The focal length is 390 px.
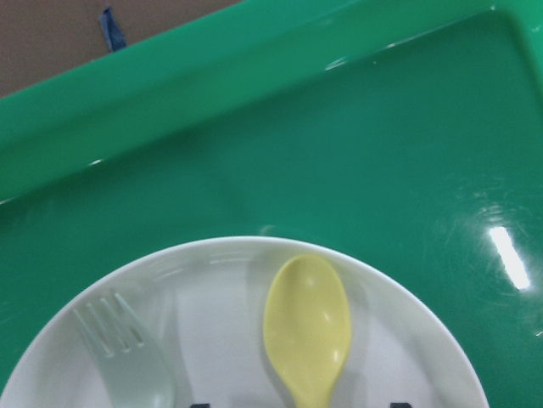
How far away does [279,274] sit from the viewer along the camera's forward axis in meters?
0.148

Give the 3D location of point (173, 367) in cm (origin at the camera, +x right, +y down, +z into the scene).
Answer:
(-3.9, 6.4, 15.5)

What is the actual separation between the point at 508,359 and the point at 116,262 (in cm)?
16.9

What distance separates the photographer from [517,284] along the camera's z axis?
166 mm

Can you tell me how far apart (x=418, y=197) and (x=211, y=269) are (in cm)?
8.9

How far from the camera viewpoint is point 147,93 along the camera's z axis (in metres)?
0.127

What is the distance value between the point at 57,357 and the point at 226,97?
11.7 centimetres

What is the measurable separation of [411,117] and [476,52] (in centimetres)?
3.7

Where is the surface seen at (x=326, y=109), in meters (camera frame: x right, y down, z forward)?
(0.022, -0.039, 0.159)

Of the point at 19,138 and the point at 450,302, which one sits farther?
the point at 450,302

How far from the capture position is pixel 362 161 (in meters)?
0.161

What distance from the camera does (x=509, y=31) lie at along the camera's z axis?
0.526 ft

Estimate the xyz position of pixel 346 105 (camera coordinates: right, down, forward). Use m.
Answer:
(0.030, -0.040, 0.159)

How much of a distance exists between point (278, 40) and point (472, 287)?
12.6 cm

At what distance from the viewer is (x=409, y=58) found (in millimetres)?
159

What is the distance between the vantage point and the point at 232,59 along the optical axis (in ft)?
0.422

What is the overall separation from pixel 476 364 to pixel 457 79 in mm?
119

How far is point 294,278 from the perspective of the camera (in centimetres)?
14.8

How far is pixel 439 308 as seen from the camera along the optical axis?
0.542 feet

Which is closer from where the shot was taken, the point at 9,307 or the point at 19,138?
the point at 19,138
